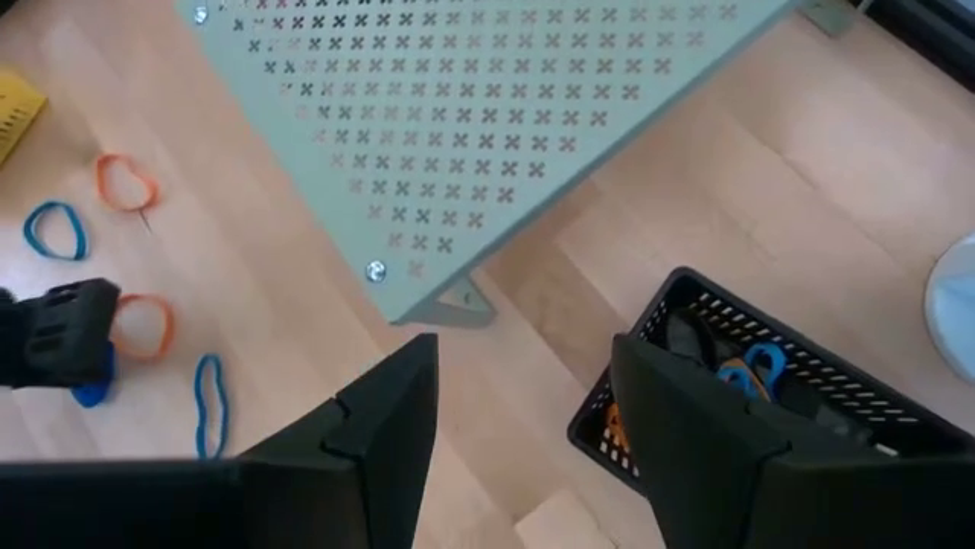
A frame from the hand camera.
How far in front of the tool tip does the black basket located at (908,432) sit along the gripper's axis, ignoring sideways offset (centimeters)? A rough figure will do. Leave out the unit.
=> 11
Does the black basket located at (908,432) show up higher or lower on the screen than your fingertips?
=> lower
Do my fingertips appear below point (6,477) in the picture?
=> no
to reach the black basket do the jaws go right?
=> yes
